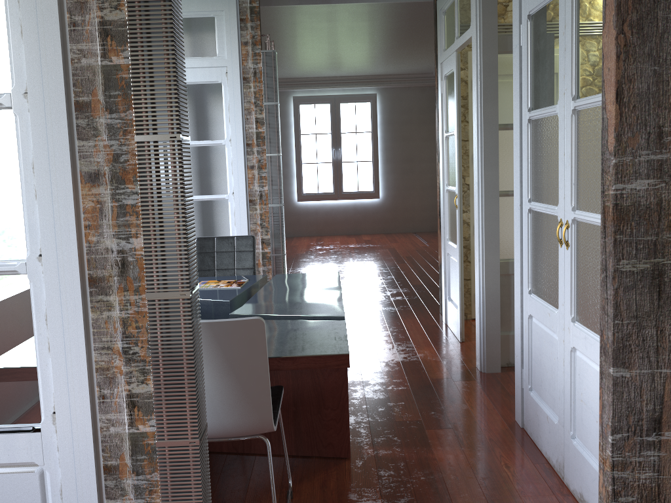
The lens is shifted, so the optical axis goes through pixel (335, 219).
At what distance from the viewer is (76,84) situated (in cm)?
145

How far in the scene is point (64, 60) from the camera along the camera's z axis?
57.7 inches

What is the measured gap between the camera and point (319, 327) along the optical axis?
2.66 meters

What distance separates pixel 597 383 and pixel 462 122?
122 inches

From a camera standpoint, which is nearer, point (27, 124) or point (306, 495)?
point (27, 124)

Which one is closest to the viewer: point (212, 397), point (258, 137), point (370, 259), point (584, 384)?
point (212, 397)

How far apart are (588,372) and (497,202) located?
1609mm

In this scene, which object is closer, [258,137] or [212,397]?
[212,397]

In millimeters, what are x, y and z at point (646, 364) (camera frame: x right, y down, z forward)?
(775, 363, 1446)

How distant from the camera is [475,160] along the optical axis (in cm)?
373

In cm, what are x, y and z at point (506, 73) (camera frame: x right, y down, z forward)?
(109, -94, 372)

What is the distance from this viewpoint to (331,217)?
11227 millimetres

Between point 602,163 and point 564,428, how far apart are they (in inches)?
58.1

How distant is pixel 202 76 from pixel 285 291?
6.65 ft

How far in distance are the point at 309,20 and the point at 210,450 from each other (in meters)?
4.97

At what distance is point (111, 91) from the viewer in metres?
1.45

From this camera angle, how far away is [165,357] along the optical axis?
1501 mm

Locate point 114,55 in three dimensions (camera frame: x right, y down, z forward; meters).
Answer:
(-0.55, -0.41, 1.44)

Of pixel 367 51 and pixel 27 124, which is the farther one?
pixel 367 51

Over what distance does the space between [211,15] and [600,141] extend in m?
3.33

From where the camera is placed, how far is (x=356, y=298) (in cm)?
597

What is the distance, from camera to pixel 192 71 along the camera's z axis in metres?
4.51

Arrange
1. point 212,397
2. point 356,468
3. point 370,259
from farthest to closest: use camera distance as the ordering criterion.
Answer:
point 370,259 > point 356,468 > point 212,397
